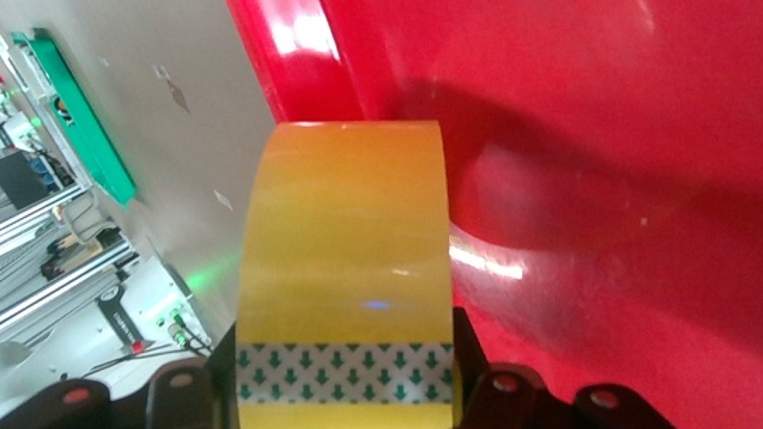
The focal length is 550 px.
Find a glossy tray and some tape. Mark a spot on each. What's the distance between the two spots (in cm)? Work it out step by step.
Glossy tray: at (618, 7), depth ≈ 12.5 cm
Tape: at (344, 262), depth ≈ 12.8 cm
Offset across the image ≈ 8.7 cm
Depth offset = 12.8 - 12.5 = 0.3 cm
Distance = sqrt(offset across the image^2 + depth offset^2) = sqrt(8.7^2 + 0.3^2) = 8.7 cm
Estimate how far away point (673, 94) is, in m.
0.125
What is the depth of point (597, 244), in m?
0.168
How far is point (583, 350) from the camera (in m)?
0.201
